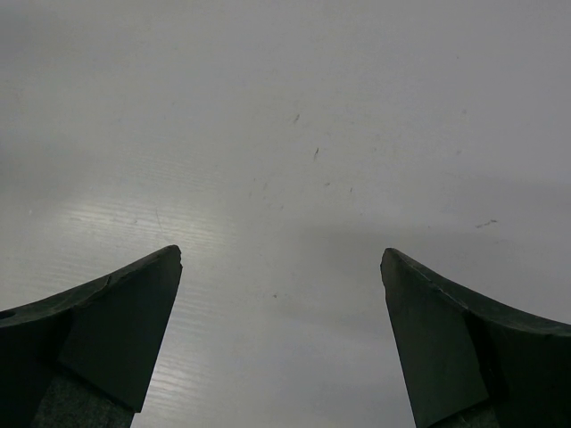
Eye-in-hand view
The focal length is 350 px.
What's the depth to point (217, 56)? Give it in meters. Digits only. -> 0.318
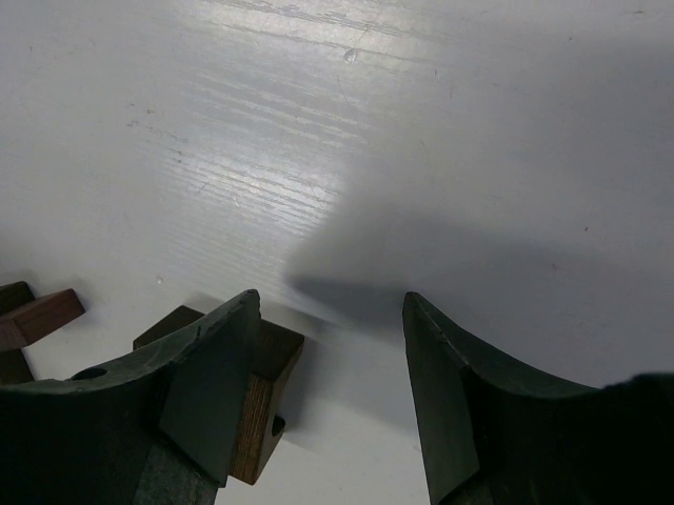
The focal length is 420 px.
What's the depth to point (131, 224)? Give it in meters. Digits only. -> 0.173
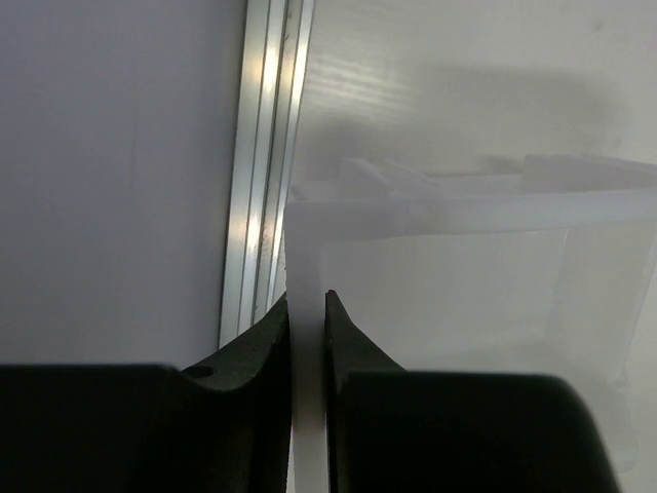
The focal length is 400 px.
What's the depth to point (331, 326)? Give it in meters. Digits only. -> 0.106
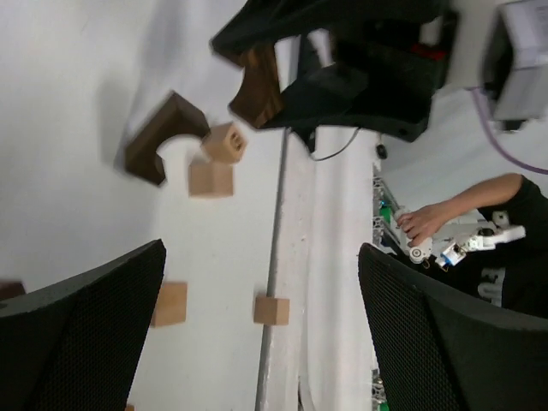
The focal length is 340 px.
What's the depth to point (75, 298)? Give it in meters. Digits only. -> 0.085
